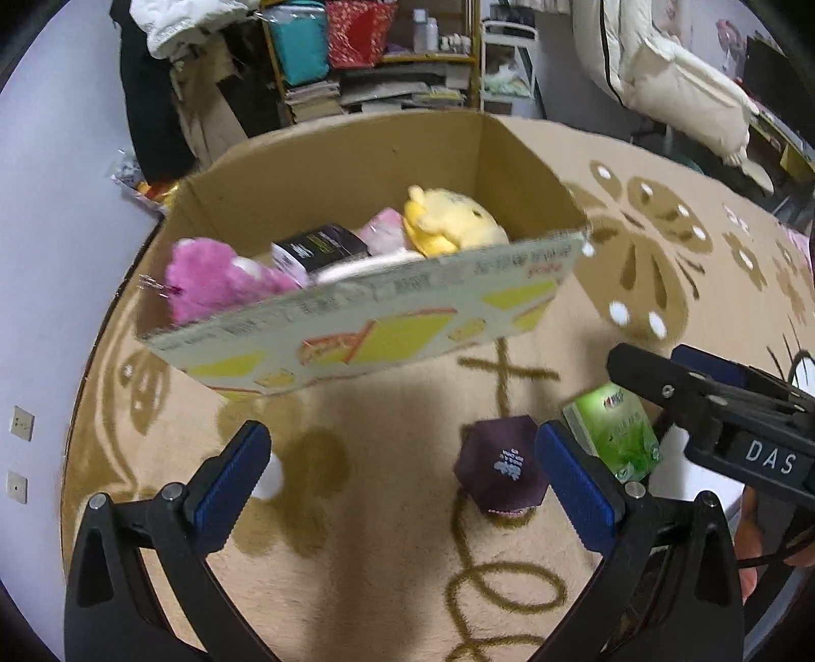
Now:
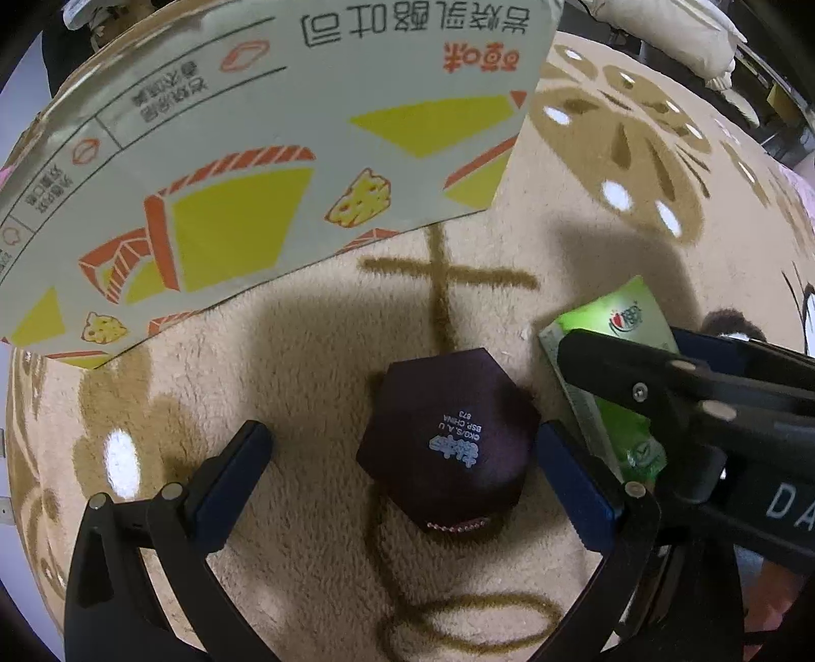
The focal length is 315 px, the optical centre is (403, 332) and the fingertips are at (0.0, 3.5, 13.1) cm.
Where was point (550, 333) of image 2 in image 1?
[569, 408]
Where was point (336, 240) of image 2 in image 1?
[447, 346]
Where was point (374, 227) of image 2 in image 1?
[470, 341]
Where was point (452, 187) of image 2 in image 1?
[517, 320]
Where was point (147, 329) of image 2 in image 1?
[306, 383]
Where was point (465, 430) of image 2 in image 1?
[514, 459]
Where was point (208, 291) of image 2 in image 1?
[362, 366]
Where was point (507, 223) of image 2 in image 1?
[544, 338]
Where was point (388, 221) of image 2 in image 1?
[478, 338]
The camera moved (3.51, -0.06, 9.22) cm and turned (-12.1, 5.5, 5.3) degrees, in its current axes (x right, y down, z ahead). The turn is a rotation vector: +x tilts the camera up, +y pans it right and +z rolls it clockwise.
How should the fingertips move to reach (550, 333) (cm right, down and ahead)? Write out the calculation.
Match in image 1: (569, 408)
Lens distortion: too large to triangulate
Depth ≈ 11.1 cm
Right of the camera ≈ 5.6 cm
Down from the camera ≈ 0.0 cm
From the fingertips = (right, down, depth) - fingertips = (5.6, 0.0, 11.1) - (0.0, 3.5, 13.1) = (5.6, -3.5, -2.0) cm
Is that point where the fingertips would close? no
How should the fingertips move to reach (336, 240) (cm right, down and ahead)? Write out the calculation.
Match in image 1: (447, 346)
Lens distortion: small
Corrected for the turn = (447, 346) rotated by (12.1, -5.5, -5.3) degrees = (415, 276)
Shift in x = 415 - 336 = 79 px
Pixels from centre = 415 - 403 = 12 px
Depth = (focal length * move right - pixels from centre * move ahead) / shift = (315 * 3.51 - 12 * 9.22) / 79 = (1105.65 - 110.64) / 79 = 995.01 / 79 = 12.6 cm
Right of the camera ≈ -2.8 cm
Down from the camera ≈ -3.9 cm
From the fingertips = (right, down, depth) - fingertips = (-2.8, -3.9, 12.6) - (0.0, 3.5, 13.1) = (-2.8, -7.4, -0.5) cm
Is that point where the fingertips would close? no
